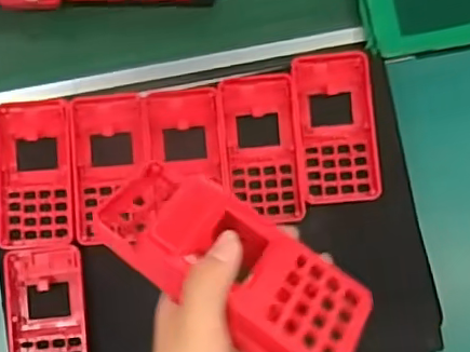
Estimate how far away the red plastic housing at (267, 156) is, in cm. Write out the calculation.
Edge pixels: (259, 74), (278, 222)
Actual span ~ 12.4 cm
Span in pixels = sqrt((278 - 259)**2 + (222 - 74)**2) = 149 px
Focal length ~ 640 px
Depth = focal length * actual span / span in pixels = 640 * 12.4 / 149 = 53.3 cm
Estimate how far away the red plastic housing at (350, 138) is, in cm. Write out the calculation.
Edge pixels: (328, 53), (343, 204)
Actual span ~ 12.5 cm
Span in pixels = sqrt((343 - 328)**2 + (204 - 53)**2) = 152 px
Depth = focal length * actual span / span in pixels = 640 * 12.5 / 152 = 52.6 cm
